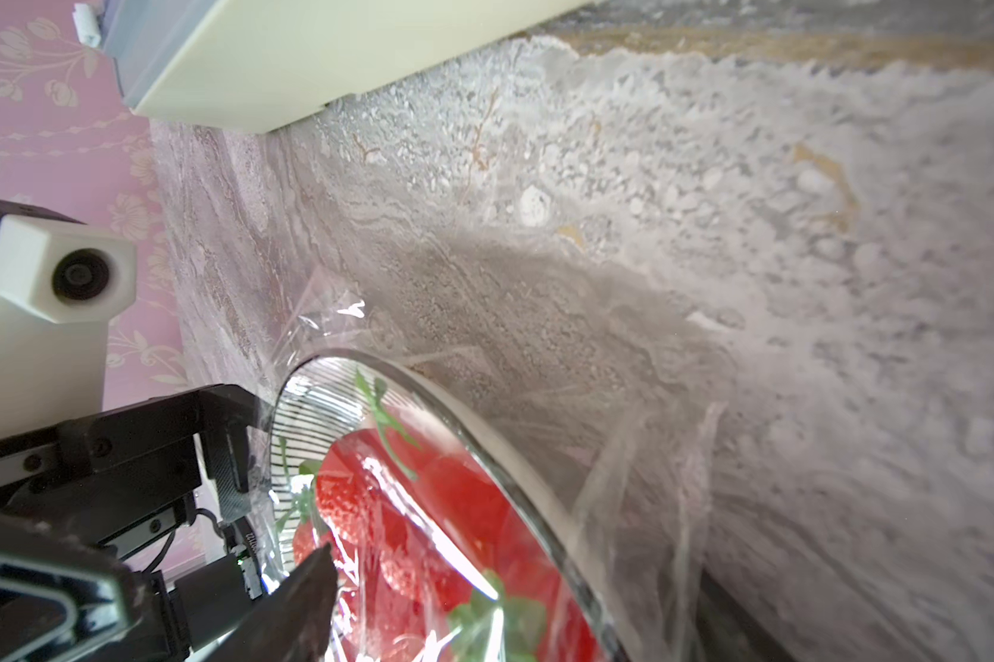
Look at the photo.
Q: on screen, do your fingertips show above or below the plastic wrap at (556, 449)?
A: below
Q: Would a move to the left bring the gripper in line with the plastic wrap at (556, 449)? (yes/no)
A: no
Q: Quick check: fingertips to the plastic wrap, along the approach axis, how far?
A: 32 millimeters
